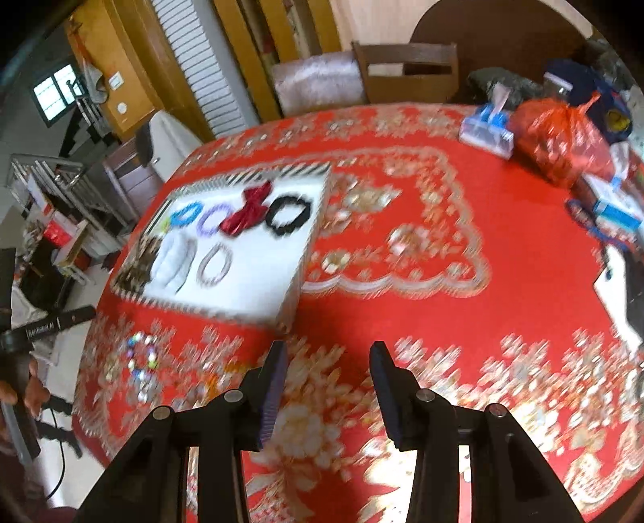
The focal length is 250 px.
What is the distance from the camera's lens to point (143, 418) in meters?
0.21

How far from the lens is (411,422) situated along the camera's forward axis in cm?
6.9

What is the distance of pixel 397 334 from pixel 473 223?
0.17 m

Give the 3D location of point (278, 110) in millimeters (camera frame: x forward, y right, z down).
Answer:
(909, -208, -794)

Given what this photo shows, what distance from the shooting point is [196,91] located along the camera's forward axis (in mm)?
772

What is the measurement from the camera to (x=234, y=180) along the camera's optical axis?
355 mm

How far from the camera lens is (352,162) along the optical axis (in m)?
0.36

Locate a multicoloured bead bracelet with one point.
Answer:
(141, 362)

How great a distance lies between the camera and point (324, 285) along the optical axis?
0.25 metres

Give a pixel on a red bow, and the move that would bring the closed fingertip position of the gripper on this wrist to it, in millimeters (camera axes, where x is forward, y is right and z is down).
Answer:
(246, 213), offset (183, -106, -133)

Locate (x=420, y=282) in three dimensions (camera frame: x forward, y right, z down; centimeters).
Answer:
(23.2, 9.4, -0.3)

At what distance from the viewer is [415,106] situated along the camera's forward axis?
46.7 centimetres

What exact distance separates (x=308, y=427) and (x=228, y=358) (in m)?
0.11

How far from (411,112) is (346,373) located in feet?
1.84

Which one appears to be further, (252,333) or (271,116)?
(271,116)

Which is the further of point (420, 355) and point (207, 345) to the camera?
point (207, 345)

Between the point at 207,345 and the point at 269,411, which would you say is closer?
the point at 269,411

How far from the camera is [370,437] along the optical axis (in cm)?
17.0

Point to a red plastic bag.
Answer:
[560,137]

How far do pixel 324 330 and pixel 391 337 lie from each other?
0.06 m
